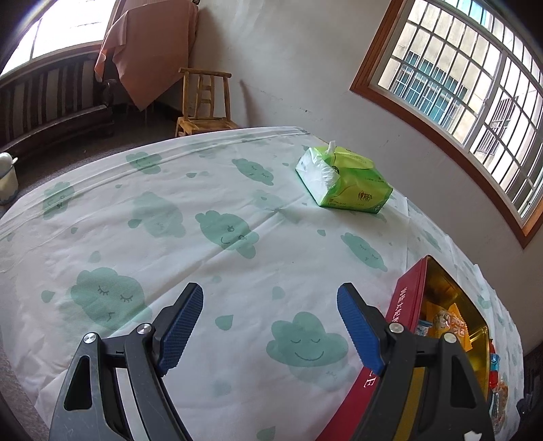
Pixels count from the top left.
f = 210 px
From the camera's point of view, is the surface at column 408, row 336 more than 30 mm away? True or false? true
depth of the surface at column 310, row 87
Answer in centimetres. about 105.2 cm
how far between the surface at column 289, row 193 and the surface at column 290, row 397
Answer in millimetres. about 233 mm
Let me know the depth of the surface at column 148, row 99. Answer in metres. about 1.381 m
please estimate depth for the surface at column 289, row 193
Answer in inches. about 10.8 in
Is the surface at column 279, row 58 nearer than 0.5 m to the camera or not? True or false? false
